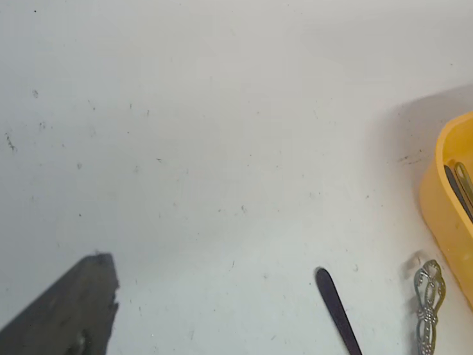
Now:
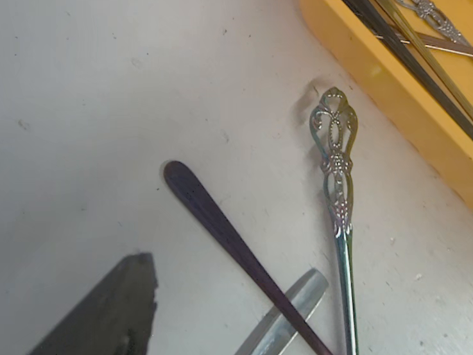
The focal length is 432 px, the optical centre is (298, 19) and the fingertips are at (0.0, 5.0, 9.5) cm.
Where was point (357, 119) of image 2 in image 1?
[446, 289]
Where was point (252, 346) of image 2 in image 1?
out of view
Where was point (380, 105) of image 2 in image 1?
[462, 286]
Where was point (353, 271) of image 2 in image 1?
out of view
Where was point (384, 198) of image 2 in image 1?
out of view
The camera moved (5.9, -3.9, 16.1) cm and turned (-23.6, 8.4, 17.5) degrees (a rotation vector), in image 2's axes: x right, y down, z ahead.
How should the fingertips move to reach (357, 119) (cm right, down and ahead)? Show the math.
Same point in image 1: (446, 289)
Lens distortion: small, but non-square pixels can throw off triangulation
Depth by eye: about 23.1 cm
Right of the camera: about 3.1 cm
Down from the camera: about 5.0 cm
Offset = (right, down, depth) - fingertips = (3.1, 5.0, 23.1) - (0.0, 5.0, 9.5) = (3.1, 0.0, 13.6) cm
Between the fingers? no
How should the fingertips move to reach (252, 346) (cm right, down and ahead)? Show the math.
Same point in image 1: out of view, so can't triangulate
Depth by eye: about 19.1 cm
Right of the camera: about -2.1 cm
Down from the camera: about 13.5 cm
Offset = (right, down, depth) - fingertips = (-2.1, 13.5, 19.1) - (0.0, 5.0, 9.5) = (-2.1, 8.5, 9.6) cm
Between the fingers? no
